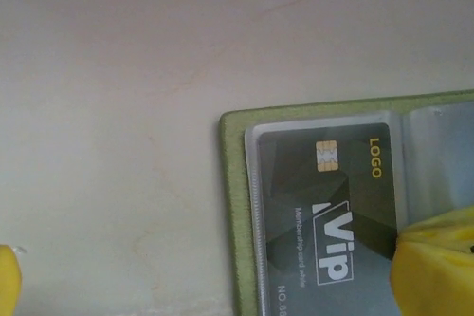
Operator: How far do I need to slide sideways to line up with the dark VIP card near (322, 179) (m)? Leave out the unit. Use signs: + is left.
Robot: -0.045
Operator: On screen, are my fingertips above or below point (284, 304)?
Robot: above
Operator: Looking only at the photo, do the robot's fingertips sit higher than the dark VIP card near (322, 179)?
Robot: no
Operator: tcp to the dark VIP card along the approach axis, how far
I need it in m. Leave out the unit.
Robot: 0.047
